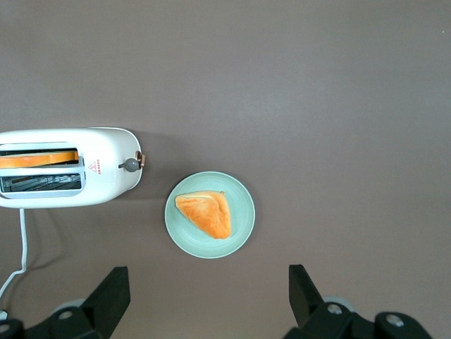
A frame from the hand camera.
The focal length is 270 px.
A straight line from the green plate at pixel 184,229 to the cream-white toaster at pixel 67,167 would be 278mm long.
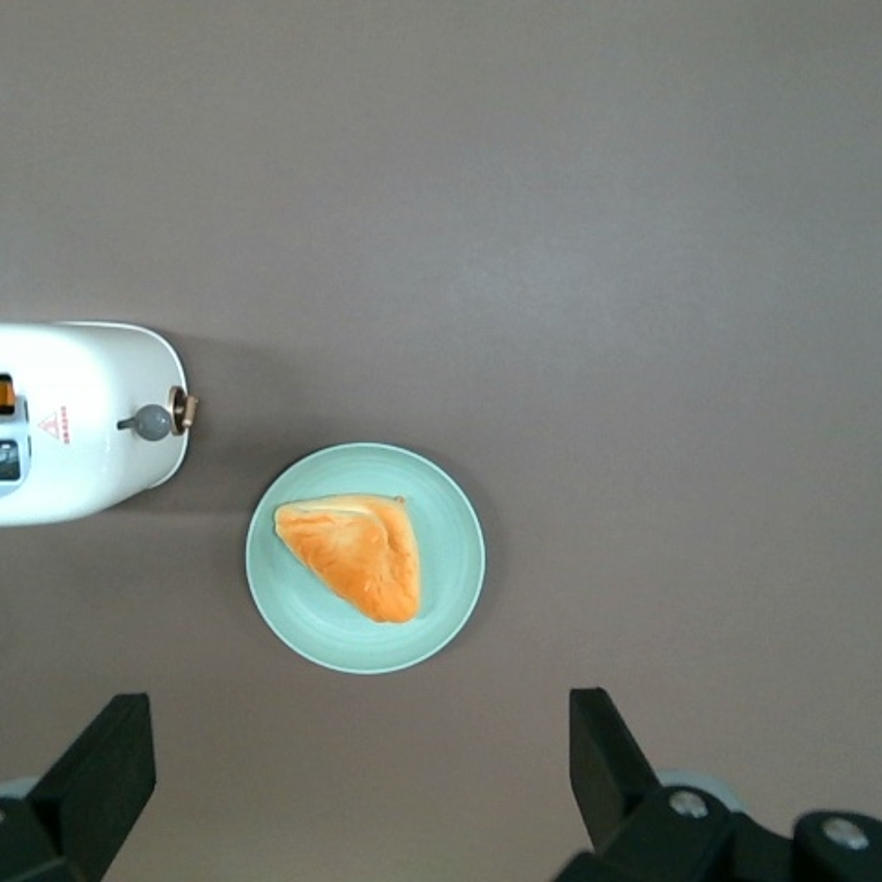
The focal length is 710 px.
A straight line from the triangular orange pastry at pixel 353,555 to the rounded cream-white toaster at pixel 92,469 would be 208mm long.
